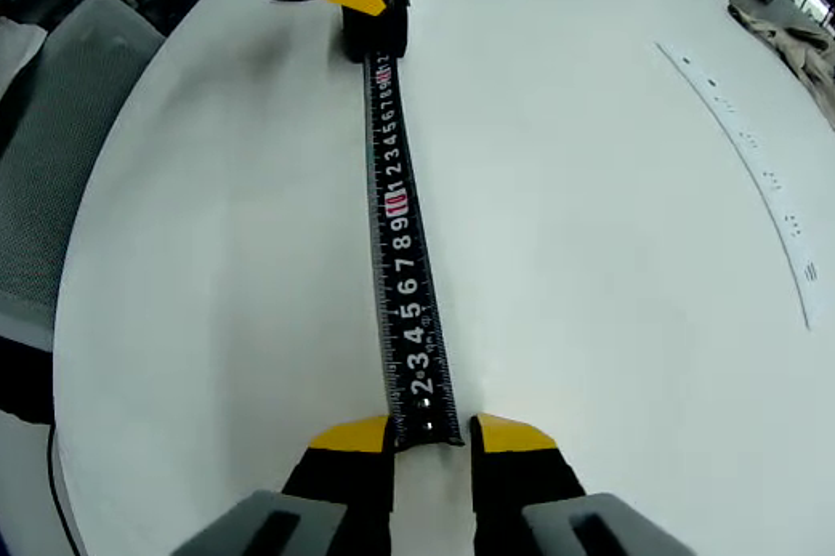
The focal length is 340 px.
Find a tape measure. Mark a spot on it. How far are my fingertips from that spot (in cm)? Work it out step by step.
Where the fingertips would meet: at (445, 413), depth: about 12.5 cm
Tape measure: at (417, 375), depth: about 12.0 cm
Ahead = object depth - fingertip depth = 12.0 - 12.5 = -0.5 cm
Right of the fingertips: about -1.1 cm
Down from the fingertips: about -1.9 cm
Straight-line distance = sqrt(ahead^2 + right^2 + down^2) = sqrt((-0.5)^2 + (-1.1)^2 + (-1.9)^2) = 2.3 cm
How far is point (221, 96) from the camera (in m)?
0.21
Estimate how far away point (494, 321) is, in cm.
14.3
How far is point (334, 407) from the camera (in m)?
0.13
